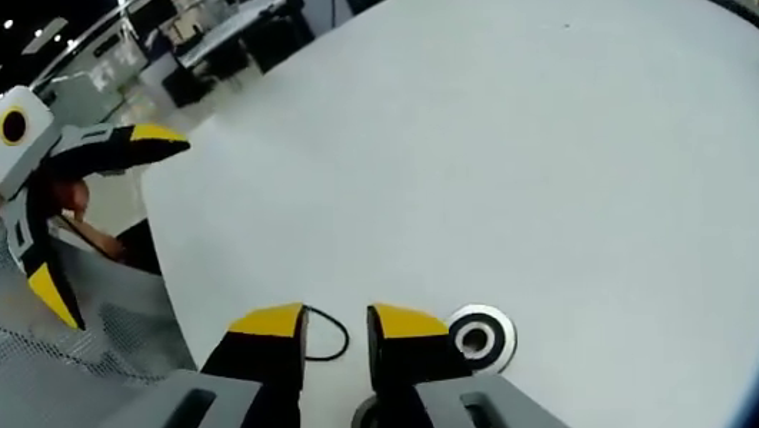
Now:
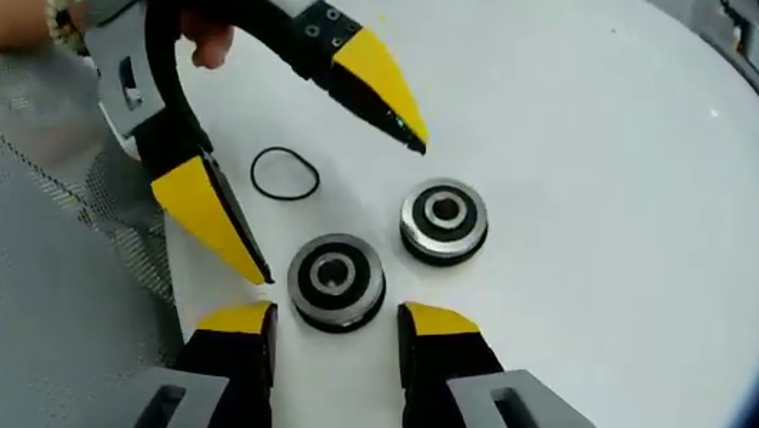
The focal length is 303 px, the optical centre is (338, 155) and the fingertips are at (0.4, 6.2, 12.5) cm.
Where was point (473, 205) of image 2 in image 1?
[499, 325]
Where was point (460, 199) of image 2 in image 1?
[487, 326]
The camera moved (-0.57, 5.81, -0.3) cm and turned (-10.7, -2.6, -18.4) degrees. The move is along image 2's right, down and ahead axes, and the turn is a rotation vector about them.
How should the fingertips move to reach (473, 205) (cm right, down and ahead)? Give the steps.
In image 1: (499, 325)
Lens distortion: too large to triangulate
Depth by eye ≈ 13.1 cm
Right of the camera ≈ 6.4 cm
Down from the camera ≈ 2.4 cm
Offset = (right, down, depth) - fingertips = (6.4, 2.4, 13.1) - (0.4, 6.2, 12.5) = (6.0, -3.8, 0.6) cm
Would closing now pinch that exact spot? no
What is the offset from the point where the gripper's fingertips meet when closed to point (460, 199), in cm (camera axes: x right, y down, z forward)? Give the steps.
In image 1: (487, 326)
Lens distortion: too large to triangulate
Depth by eye ≈ 13.3 cm
Right of the camera ≈ 5.8 cm
Down from the camera ≈ 2.1 cm
Offset = (right, down, depth) - fingertips = (5.8, 2.1, 13.3) - (0.4, 6.2, 12.5) = (5.4, -4.1, 0.8) cm
Would closing now pinch that exact spot? no
